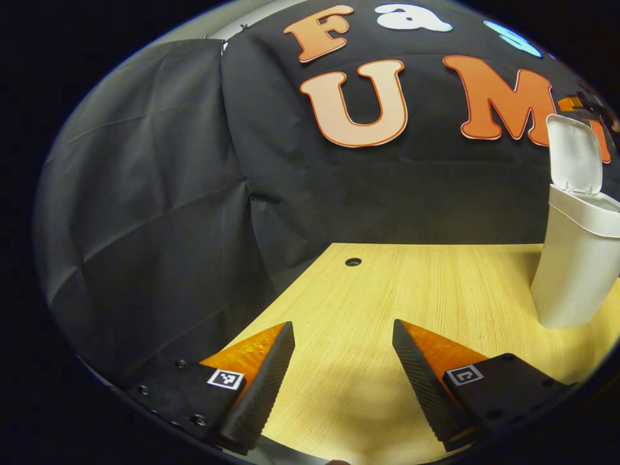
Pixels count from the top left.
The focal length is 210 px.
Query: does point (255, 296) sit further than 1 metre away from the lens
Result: no
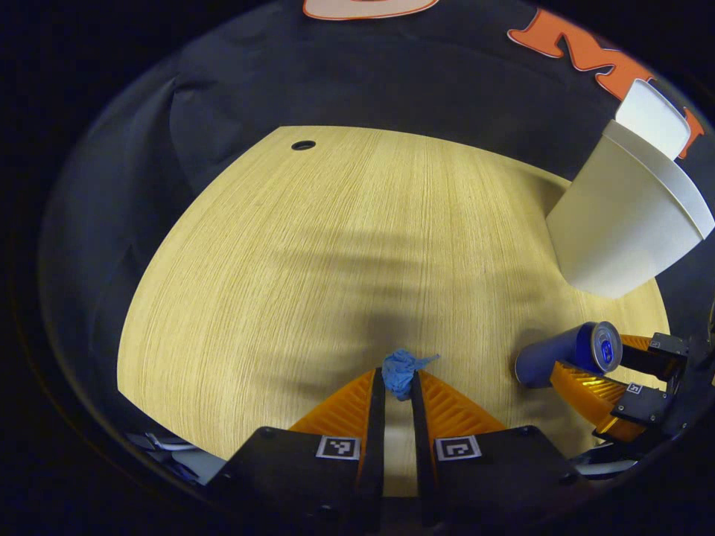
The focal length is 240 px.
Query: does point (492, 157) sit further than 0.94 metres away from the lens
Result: no
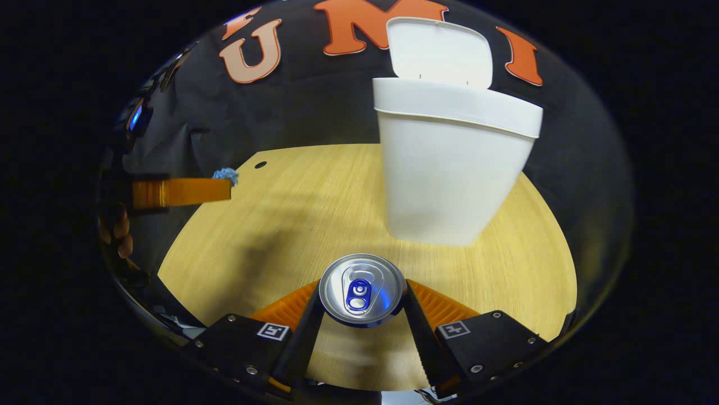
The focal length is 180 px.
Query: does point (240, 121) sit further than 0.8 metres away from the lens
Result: no
